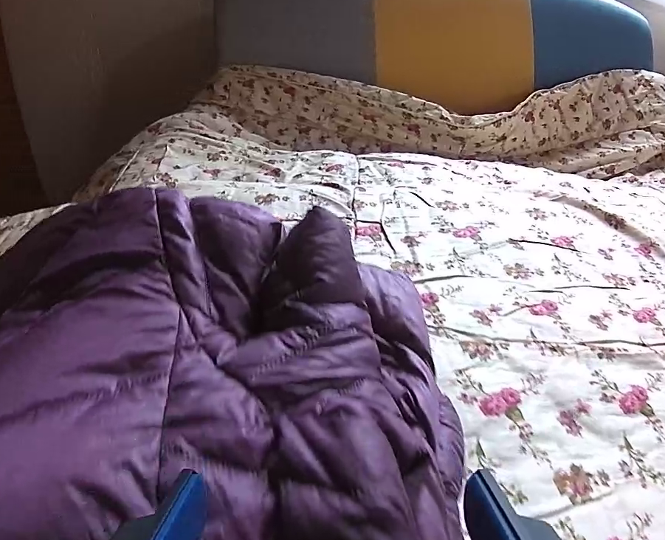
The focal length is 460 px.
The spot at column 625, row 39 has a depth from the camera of 91.8 centimetres.
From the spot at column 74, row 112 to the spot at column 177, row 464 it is 173.4 centimetres.
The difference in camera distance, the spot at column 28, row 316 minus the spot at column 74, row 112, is -124.6 centimetres.
